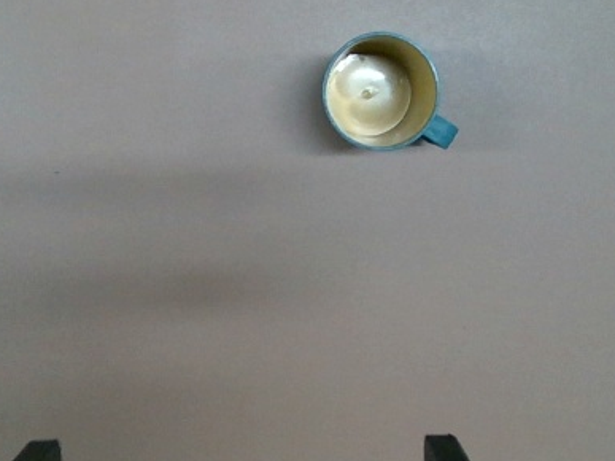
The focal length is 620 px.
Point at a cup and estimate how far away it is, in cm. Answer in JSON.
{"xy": [380, 85], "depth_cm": 51.8}
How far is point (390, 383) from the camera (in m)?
0.572
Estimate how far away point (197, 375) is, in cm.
57.8
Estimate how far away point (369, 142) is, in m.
0.516
